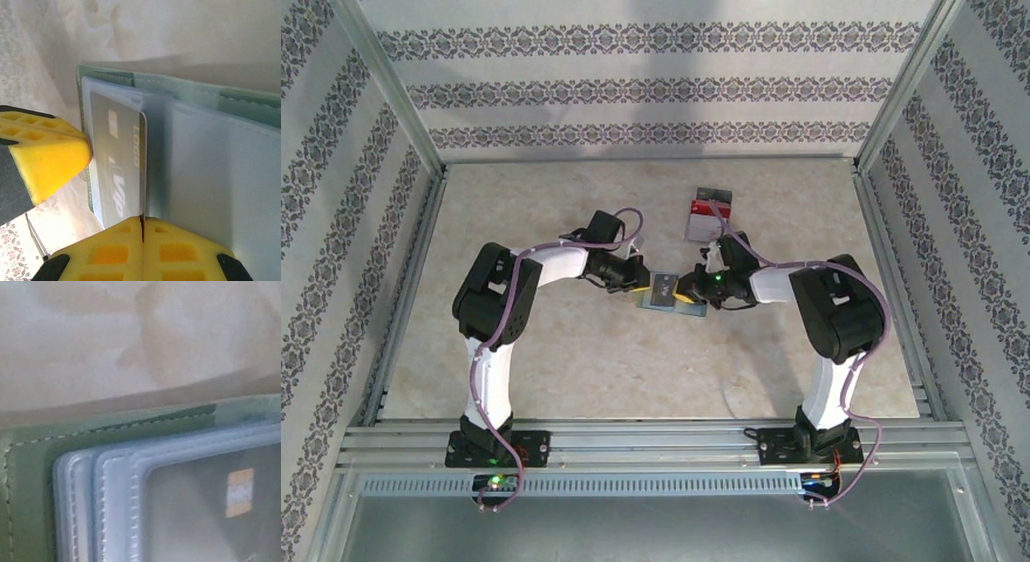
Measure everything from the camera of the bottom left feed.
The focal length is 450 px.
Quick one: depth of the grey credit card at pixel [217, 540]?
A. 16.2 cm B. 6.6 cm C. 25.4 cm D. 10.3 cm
D. 10.3 cm
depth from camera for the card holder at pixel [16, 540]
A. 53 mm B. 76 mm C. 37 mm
B. 76 mm
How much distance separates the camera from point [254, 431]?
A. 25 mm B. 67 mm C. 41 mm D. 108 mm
D. 108 mm
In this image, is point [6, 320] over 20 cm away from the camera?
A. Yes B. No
B. No
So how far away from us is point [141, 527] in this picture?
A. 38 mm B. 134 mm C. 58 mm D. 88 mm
D. 88 mm
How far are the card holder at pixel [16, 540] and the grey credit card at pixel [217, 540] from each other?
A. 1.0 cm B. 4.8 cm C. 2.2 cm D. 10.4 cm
B. 4.8 cm
